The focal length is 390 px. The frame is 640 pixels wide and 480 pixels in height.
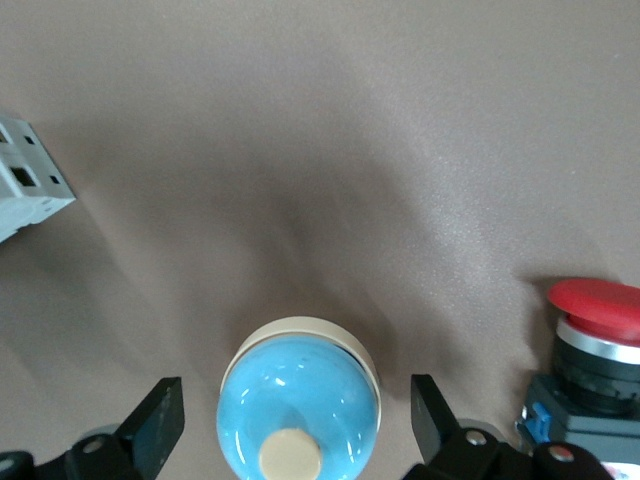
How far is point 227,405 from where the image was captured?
13.1cm

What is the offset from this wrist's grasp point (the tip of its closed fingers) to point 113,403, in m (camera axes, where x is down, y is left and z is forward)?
(0.010, 0.079, 0.002)

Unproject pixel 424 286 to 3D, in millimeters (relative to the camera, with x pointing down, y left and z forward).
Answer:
(17, -39, 149)

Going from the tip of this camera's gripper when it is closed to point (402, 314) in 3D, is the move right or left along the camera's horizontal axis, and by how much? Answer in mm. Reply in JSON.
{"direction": "right", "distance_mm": 42}

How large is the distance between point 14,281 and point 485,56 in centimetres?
20.6

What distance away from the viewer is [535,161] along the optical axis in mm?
140

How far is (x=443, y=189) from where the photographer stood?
14.3 centimetres

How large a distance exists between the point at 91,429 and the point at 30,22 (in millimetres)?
167

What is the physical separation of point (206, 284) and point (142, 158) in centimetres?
5.5

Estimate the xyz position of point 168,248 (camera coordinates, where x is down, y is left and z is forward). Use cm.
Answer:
(0.3, 6.1, 15.4)

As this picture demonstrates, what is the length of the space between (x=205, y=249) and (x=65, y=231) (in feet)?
0.19

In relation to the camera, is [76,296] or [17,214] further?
[76,296]

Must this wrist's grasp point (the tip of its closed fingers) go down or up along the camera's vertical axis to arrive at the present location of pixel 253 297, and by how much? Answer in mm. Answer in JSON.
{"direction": "up", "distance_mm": 37}

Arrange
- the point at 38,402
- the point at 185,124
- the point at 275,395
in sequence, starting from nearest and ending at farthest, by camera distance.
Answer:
1. the point at 275,395
2. the point at 185,124
3. the point at 38,402

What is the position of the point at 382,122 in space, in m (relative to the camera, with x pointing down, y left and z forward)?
(-0.044, -0.022, 0.142)

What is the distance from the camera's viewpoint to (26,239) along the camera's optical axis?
0.16m

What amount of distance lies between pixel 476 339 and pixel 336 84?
11.0 cm

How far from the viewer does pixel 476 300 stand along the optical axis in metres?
0.15

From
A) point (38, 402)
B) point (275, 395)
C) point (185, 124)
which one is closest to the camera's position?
point (275, 395)

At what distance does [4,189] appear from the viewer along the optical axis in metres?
0.12

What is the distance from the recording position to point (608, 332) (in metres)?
0.12

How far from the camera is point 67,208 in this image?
15.6 cm

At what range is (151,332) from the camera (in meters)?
0.16

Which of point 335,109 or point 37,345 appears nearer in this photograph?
point 335,109

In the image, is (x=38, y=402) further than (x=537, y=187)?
Yes

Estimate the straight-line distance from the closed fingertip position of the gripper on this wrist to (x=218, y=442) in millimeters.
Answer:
43

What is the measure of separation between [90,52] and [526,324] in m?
0.20
